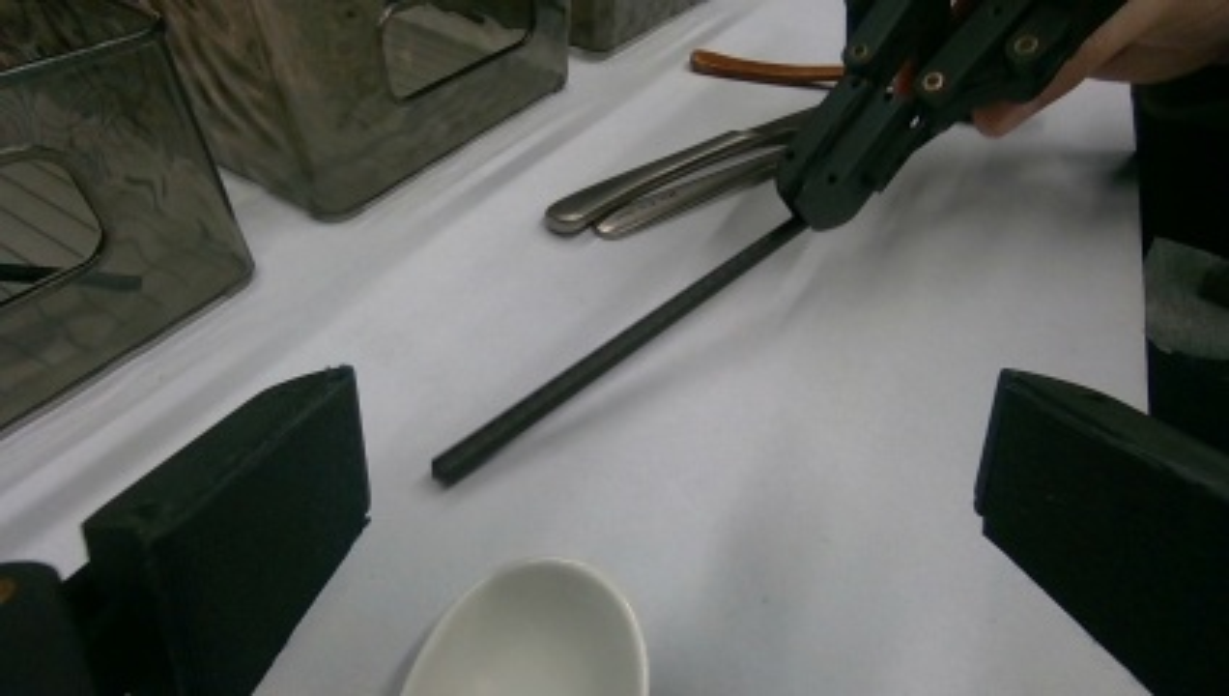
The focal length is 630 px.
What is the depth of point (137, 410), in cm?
16.1
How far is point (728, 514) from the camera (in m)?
0.16
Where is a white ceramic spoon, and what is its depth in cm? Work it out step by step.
Location: (528, 636)
Endpoints: (433, 627), (639, 627)
Apparent span = 639 - 433 = 206 px
Physical span ≈ 3.9 cm
Depth = focal length * physical span / apparent span = 630 * 3.9 / 206 = 11.9 cm
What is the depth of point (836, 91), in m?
0.19
